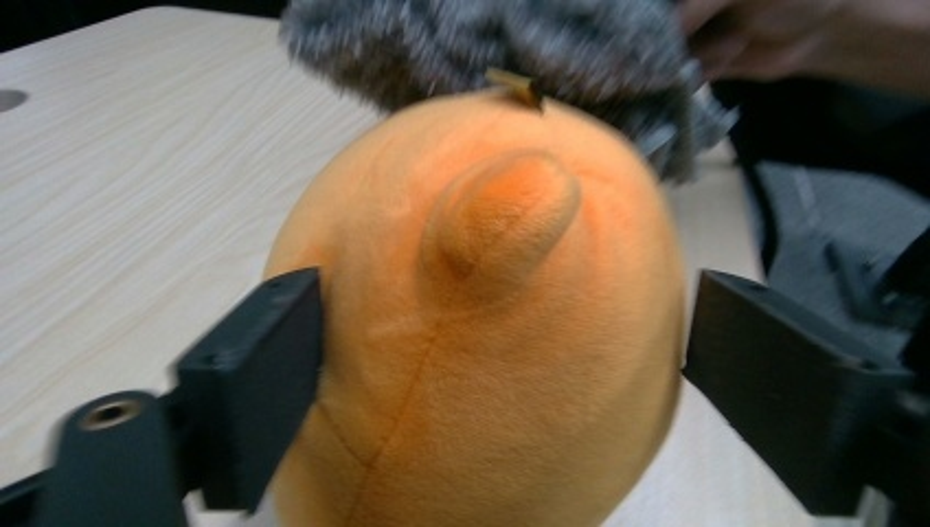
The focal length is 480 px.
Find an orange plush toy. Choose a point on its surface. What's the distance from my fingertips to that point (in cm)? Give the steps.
Where the fingertips would meet: at (505, 295), depth ~ 11.4 cm
Orange plush toy: at (479, 225), depth ~ 7.5 cm
Forward = object depth - fingertip depth = 7.5 - 11.4 = -3.9 cm
Right of the fingertips ~ -0.7 cm
Down from the fingertips ~ -1.4 cm
Distance = sqrt(forward**2 + right**2 + down**2) = sqrt((-3.9)**2 + (-0.7)**2 + (-1.4)**2) = 4.2 cm
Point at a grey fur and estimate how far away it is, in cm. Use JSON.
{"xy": [402, 49], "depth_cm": 12.9}
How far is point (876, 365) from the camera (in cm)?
6.2
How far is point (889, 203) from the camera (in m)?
1.47
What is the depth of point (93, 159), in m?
0.29
